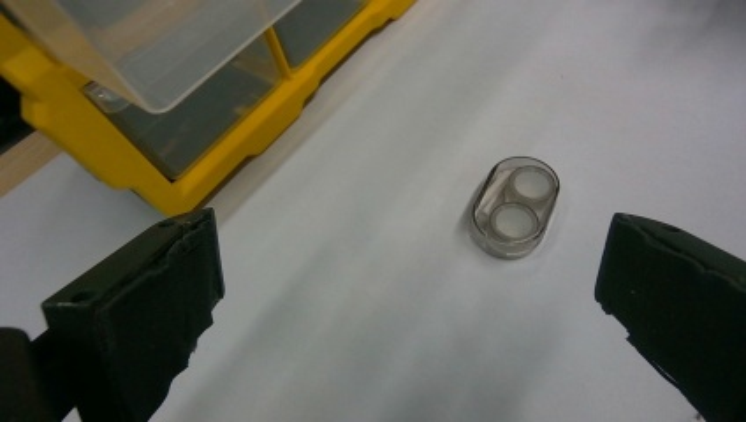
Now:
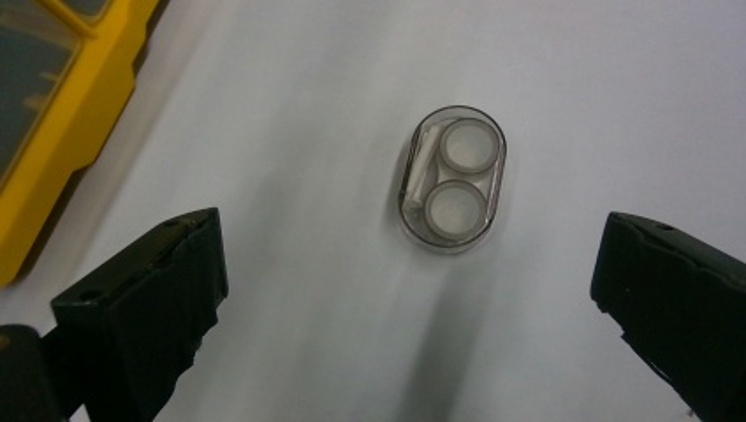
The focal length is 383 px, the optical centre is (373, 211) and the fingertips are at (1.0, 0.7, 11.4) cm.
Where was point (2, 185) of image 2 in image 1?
[206, 152]
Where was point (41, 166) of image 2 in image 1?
[232, 146]
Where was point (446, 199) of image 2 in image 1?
[508, 214]
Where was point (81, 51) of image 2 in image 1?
[279, 86]
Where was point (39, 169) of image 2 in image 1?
[230, 148]
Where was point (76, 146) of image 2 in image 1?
[254, 141]
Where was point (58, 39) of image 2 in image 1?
[268, 77]
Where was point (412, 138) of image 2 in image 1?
[489, 173]
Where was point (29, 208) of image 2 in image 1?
[215, 170]
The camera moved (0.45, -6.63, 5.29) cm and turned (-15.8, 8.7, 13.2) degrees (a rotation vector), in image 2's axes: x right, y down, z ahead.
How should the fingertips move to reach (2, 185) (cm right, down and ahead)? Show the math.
Match in image 1: (206, 152)
Lens distortion: small
With the camera's turn undone = (206, 152) rotated by (15.8, -8.7, -13.2) degrees = (91, 82)
Disparity in y = 82 - 185 = -103 px
Pixels from centre = 82 - 211 = -129 px
Depth = (focal length * move down - pixels from centre * move ahead) / disparity = (383 * (-6.63) - (-129) * 5.29) / (-103) = (-2539.29 - (-682.41)) / (-103) = -1856.88 / (-103) = 18.0 cm
Right of the camera ≈ -17.6 cm
Down from the camera ≈ -1.2 cm
Offset = (right, down, depth) - fingertips = (-17.6, -1.2, 18.0) - (1.0, 0.7, 11.4) = (-18.6, -1.9, 6.6) cm
Between the fingers? no
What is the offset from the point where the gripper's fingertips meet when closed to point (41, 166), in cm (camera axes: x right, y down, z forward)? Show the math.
Match in image 1: (232, 146)
Lens distortion: small
With the camera's turn undone = (232, 146) rotated by (15.8, -8.7, -13.2) degrees = (120, 68)
Disparity in y = 68 - 166 = -98 px
Pixels from centre = 68 - 211 = -143 px
Depth = (focal length * move down - pixels from centre * move ahead) / disparity = (383 * (-6.63) - (-143) * 5.29) / (-98) = (-2539.29 - (-756.47)) / (-98) = -1782.82 / (-98) = 18.2 cm
Right of the camera ≈ -16.0 cm
Down from the camera ≈ -2.2 cm
Offset = (right, down, depth) - fingertips = (-16.0, -2.2, 18.2) - (1.0, 0.7, 11.4) = (-17.0, -2.9, 6.8) cm
Between the fingers? no
